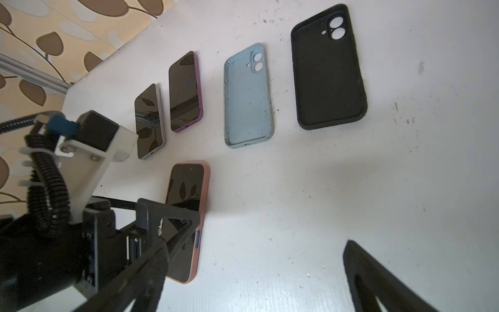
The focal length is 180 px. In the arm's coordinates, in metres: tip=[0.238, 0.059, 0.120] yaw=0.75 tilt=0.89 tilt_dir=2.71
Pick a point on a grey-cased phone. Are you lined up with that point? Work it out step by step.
Grey-cased phone: at (150, 121)
Where the gripper would land, going straight down: (297, 233)
Gap right in the picture ≈ -0.278 m
Gap up in the picture ≈ 0.187 m
Picture right, in the arm's axes = (cos(yaw), sin(yaw)) = (cos(0.75), sin(0.75)) = (0.732, 0.682)
Picture up, in the arm's axes = (-sin(yaw), cos(yaw)) = (-0.682, 0.732)
Move = gap right × picture right + gap up × picture up = -0.278 × (0.732, 0.682) + 0.187 × (-0.682, 0.732) = (-0.331, -0.053) m
Target = tip + move = (0.238, 0.059) + (-0.331, -0.053) = (-0.093, 0.006) m
Distance to move = √((-0.331)² + (-0.053)²) = 0.335 m
Lined up (within 0.02 m)? 0.335 ≥ 0.02, so no
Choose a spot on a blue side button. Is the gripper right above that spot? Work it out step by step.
Blue side button: at (198, 239)
Where the gripper would land, going straight down: (297, 233)
Gap right in the picture ≈ -0.136 m
Gap up in the picture ≈ -0.011 m
Picture right, in the arm's axes = (cos(yaw), sin(yaw)) = (cos(0.75), sin(0.75)) = (0.732, 0.682)
Picture up, in the arm's axes = (-sin(yaw), cos(yaw)) = (-0.682, 0.732)
Move = gap right × picture right + gap up × picture up = -0.136 × (0.732, 0.682) + (-0.011) × (-0.682, 0.732) = (-0.092, -0.101) m
Target = tip + move = (0.238, 0.059) + (-0.092, -0.101) = (0.146, -0.042) m
Distance to move = √((-0.092)² + (-0.101)²) = 0.137 m
Lined up (within 0.02 m)? 0.137 ≥ 0.02, so no
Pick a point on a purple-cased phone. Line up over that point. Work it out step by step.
Purple-cased phone: at (186, 91)
Where the gripper would land, going straight down: (297, 233)
Gap right in the picture ≈ -0.183 m
Gap up in the picture ≈ 0.221 m
Picture right, in the arm's axes = (cos(yaw), sin(yaw)) = (cos(0.75), sin(0.75)) = (0.732, 0.682)
Picture up, in the arm's axes = (-sin(yaw), cos(yaw)) = (-0.682, 0.732)
Move = gap right × picture right + gap up × picture up = -0.183 × (0.732, 0.682) + 0.221 × (-0.682, 0.732) = (-0.285, 0.037) m
Target = tip + move = (0.238, 0.059) + (-0.285, 0.037) = (-0.047, 0.096) m
Distance to move = √((-0.285)² + 0.037²) = 0.287 m
Already lined up (within 0.02 m)? 0.287 ≥ 0.02, so no
